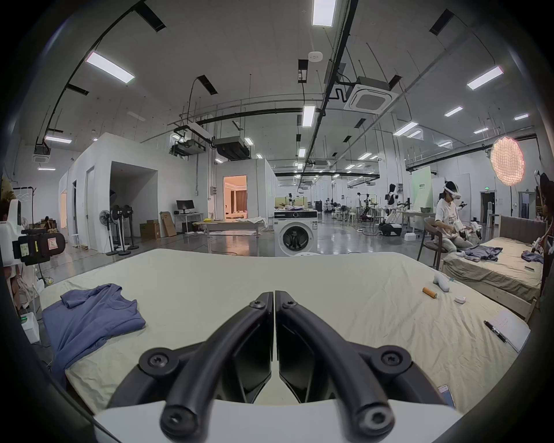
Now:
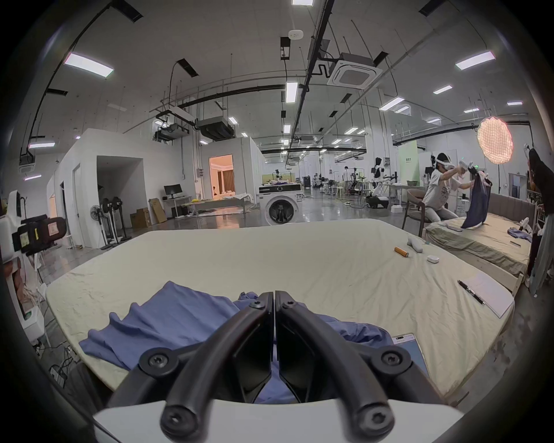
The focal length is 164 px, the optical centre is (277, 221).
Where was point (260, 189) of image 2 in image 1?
[276, 215]
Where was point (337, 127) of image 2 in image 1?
[350, 152]
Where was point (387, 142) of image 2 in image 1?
[400, 167]
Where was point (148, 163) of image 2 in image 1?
[162, 176]
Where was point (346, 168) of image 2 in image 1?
[359, 194]
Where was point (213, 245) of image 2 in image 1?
[225, 276]
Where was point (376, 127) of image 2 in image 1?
[390, 152]
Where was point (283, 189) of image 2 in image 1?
[299, 216]
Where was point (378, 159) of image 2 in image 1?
[392, 186]
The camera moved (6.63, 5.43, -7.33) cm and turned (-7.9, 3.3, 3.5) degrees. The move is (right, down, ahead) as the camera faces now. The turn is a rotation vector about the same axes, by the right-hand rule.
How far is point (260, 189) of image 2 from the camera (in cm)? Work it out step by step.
Match in image 1: (276, 215)
Lens distortion: small
With the camera's turn undone = (276, 215) rotated by (7.9, -3.3, -3.5) degrees = (265, 192)
Disparity in x = 265 − 260 = 5 px, too small to triangulate
Depth by eye ≈ 223.0 cm
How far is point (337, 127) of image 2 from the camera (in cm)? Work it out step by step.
Match in image 1: (350, 152)
Lens distortion: too large to triangulate
Depth by eye ≈ 759.2 cm
